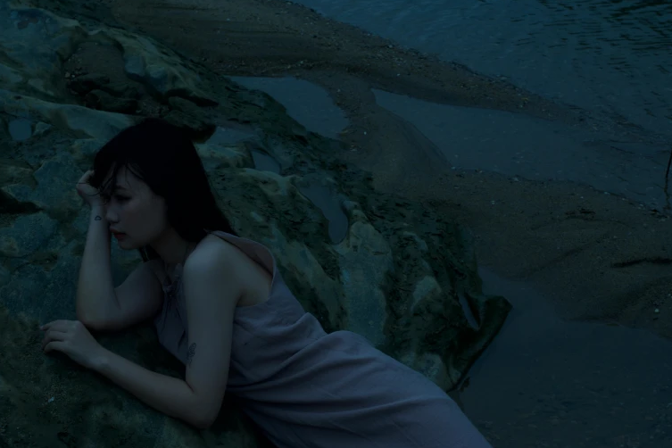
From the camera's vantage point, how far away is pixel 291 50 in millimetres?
7398

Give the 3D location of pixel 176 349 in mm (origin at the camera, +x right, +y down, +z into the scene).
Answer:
(-514, 403, 2562)

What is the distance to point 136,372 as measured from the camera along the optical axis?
230 cm

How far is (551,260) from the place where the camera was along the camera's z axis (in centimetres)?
468

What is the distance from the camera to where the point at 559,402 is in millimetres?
3667

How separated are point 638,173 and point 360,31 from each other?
3.86 metres

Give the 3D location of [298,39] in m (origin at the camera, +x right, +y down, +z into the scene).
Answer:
(-0.36, -1.76, 7.60)

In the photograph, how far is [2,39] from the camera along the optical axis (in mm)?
4722

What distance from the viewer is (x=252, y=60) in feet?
23.5

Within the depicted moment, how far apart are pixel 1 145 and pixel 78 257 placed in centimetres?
96

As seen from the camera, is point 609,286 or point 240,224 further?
point 609,286

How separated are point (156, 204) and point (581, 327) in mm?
2648

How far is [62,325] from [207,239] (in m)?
0.49

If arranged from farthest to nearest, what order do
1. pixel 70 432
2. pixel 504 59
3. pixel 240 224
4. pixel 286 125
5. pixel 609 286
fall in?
pixel 504 59, pixel 286 125, pixel 609 286, pixel 240 224, pixel 70 432

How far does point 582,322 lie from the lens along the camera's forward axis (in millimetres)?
4232

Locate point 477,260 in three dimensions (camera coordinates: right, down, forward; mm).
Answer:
(843, 215, 4725)

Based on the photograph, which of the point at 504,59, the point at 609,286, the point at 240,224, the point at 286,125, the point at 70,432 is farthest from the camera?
the point at 504,59

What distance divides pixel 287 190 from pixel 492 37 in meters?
5.16

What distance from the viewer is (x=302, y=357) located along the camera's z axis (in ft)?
8.04

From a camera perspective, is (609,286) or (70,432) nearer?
(70,432)

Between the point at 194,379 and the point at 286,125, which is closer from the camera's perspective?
the point at 194,379

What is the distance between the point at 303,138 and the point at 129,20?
10.2ft

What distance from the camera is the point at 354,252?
13.0 feet
